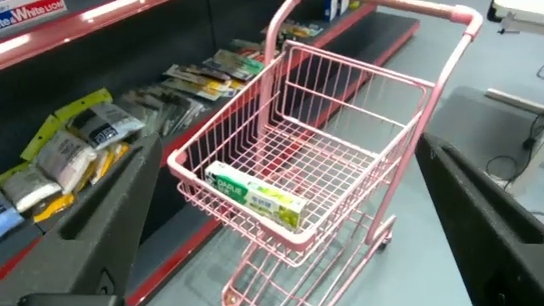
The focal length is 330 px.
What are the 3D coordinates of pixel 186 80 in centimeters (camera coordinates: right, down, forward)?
(-31.4, -26.2, 118.5)

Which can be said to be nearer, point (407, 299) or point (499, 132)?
point (407, 299)

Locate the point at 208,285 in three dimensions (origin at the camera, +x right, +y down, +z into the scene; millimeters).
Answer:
(-240, 498, 1213)

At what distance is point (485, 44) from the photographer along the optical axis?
7.797ft

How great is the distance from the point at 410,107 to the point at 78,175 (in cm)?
173.3

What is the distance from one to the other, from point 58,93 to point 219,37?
2.173 feet

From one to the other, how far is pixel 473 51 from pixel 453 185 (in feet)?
8.756

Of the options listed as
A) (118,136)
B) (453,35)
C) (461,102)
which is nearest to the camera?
(118,136)

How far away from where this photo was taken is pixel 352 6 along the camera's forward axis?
162.5cm

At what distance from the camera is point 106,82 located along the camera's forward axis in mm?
1066

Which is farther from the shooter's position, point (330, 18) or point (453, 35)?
point (453, 35)

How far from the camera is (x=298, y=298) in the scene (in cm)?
115.1

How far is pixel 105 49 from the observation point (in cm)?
101.9

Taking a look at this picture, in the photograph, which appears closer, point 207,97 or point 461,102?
point 207,97

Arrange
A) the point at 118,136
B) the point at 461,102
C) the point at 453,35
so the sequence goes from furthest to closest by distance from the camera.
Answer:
1. the point at 453,35
2. the point at 461,102
3. the point at 118,136

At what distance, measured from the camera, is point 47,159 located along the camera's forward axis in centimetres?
88.6

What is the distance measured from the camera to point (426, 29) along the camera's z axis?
2495mm

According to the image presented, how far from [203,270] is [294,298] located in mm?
359

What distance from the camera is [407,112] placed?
6.253 feet

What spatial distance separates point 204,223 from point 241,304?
0.319m

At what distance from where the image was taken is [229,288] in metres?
1.077

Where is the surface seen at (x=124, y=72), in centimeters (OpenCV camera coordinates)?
(-50.4, -27.3, 110.0)

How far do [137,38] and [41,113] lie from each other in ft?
1.247
